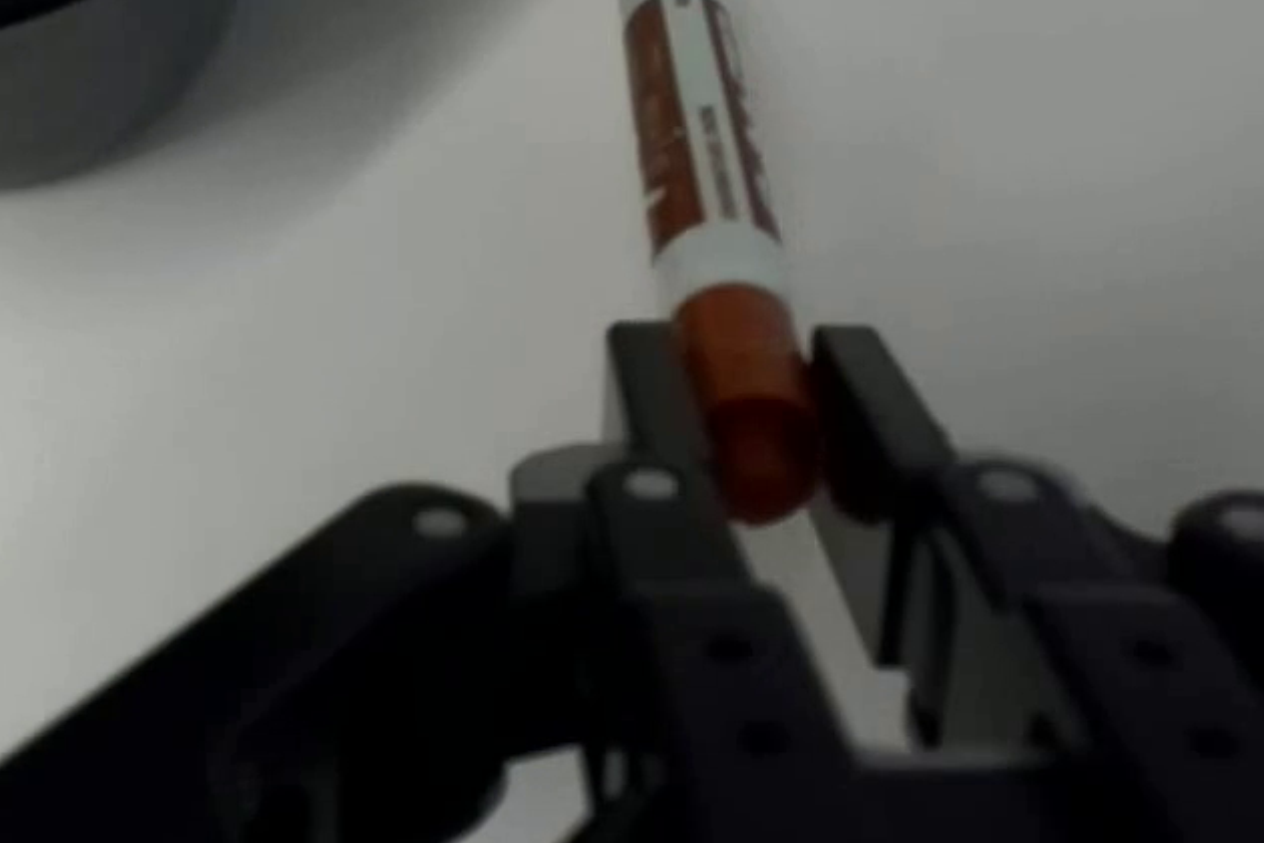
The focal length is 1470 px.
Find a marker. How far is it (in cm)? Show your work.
Position in the image: (715, 237)
Edge pixels: (652, 249), (777, 223)
Span in pixels = sqrt((777 - 652)^2 + (249 - 223)^2) = 128 px
Real span: about 1.6 cm
Distance = focal length * real span / span in pixels = 1470 * 1.6 / 128 = 18.4 cm
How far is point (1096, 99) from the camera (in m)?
0.288
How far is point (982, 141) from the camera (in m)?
0.281
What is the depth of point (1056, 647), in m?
0.098
